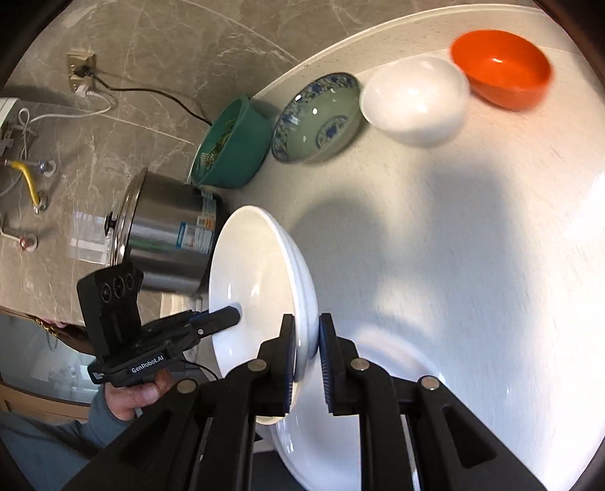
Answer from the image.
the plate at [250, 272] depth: 0.206 m
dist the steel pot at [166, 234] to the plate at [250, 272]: 0.259 m
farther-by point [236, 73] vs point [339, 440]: 0.137 m
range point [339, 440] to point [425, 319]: 0.158 m
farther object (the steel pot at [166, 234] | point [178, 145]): Point [178, 145]
